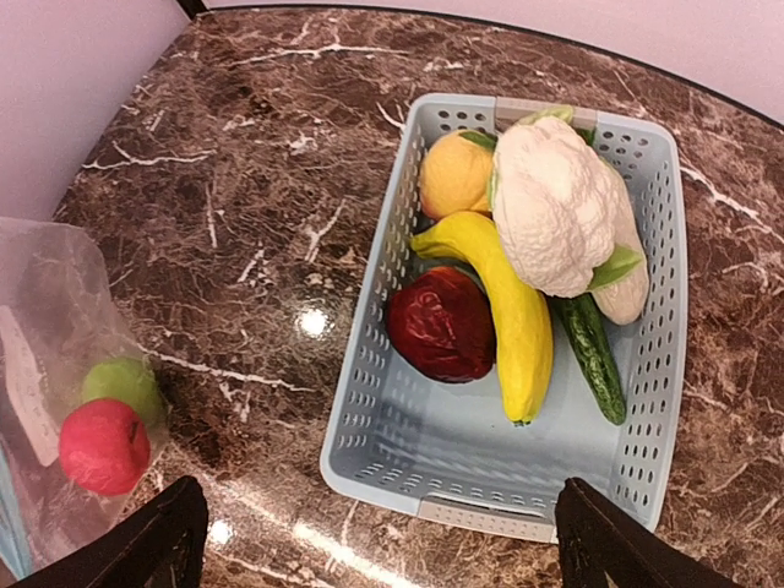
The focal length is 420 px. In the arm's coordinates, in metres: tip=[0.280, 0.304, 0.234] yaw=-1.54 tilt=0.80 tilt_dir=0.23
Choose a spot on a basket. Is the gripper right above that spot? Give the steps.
Basket: pixel (423, 447)
Where the gripper would land: (442, 456)
Gap right in the picture ≈ -0.014 m
Gap up in the picture ≈ 0.007 m
Picture right, in the arm's axes = (cos(yaw), sin(yaw)) = (cos(-1.54), sin(-1.54)) = (0.031, -1.000)
Picture up, in the arm's axes = (-sin(yaw), cos(yaw)) = (1.000, 0.031)
Move = gap right · picture right + gap up · picture up = -0.014 · (0.031, -1.000) + 0.007 · (1.000, 0.031) = (0.007, 0.014) m
Goal = tip + move = (0.280, 0.304) + (0.007, 0.014) = (0.287, 0.318) m
Length of the move = √(0.007² + 0.014²) = 0.016 m
Lined up (within 0.02 m)? 0.016 < 0.02, so yes
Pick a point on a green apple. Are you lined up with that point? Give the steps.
Green apple: pixel (120, 379)
Where the gripper would land: (442, 456)
Gap right in the picture ≈ -0.267 m
Gap up in the picture ≈ 0.053 m
Picture right, in the arm's axes = (cos(yaw), sin(yaw)) = (cos(-1.54), sin(-1.54)) = (0.031, -1.000)
Picture up, in the arm's axes = (-sin(yaw), cos(yaw)) = (1.000, 0.031)
Move = gap right · picture right + gap up · picture up = -0.267 · (0.031, -1.000) + 0.053 · (1.000, 0.031) = (0.045, 0.269) m
Goal = tip + move = (0.280, 0.304) + (0.045, 0.269) = (0.325, 0.573) m
Length of the move = √(0.045² + 0.269²) = 0.273 m
Lined up (within 0.02 m)? 0.273 ≥ 0.02, so no
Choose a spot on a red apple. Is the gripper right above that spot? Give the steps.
Red apple: pixel (104, 444)
Where the gripper would land: (442, 456)
Gap right in the picture ≈ -0.225 m
Gap up in the picture ≈ -0.001 m
Picture right, in the arm's axes = (cos(yaw), sin(yaw)) = (cos(-1.54), sin(-1.54)) = (0.031, -1.000)
Picture up, in the arm's axes = (-sin(yaw), cos(yaw)) = (1.000, 0.031)
Move = gap right · picture right + gap up · picture up = -0.225 · (0.031, -1.000) + (-0.001) · (1.000, 0.031) = (-0.008, 0.225) m
Goal = tip + move = (0.280, 0.304) + (-0.008, 0.225) = (0.272, 0.529) m
Length of the move = √((-0.008)² + 0.225²) = 0.225 m
Lined up (within 0.02 m)? 0.225 ≥ 0.02, so no
